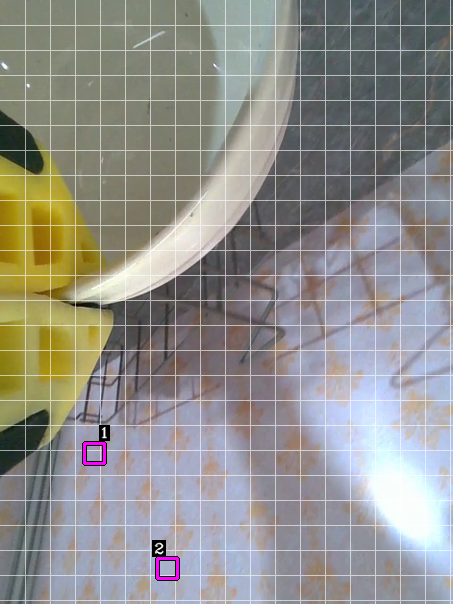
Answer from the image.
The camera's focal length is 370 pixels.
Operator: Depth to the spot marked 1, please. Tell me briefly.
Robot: Roughly 72.5 cm from the viewpoint.
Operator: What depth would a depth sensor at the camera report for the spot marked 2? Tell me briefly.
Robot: Approximately 49.2 cm.
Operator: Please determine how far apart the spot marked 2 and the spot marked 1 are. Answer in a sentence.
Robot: My estimate is 30.0 cm.
